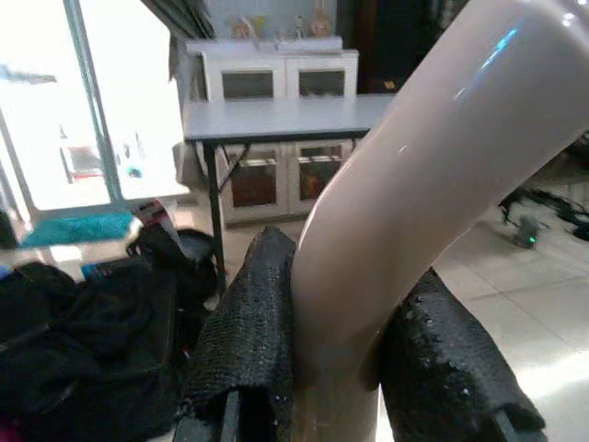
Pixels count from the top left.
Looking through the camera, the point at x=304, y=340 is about 6.8 centimeters away.
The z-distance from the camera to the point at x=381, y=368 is 7.0 centimeters.
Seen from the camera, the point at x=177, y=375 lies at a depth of 87.2 centimeters.
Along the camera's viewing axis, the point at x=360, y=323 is 6.4 centimeters out.
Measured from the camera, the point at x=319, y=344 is 6.7 centimeters away.
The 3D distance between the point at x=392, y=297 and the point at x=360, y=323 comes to 0.7 centimeters.
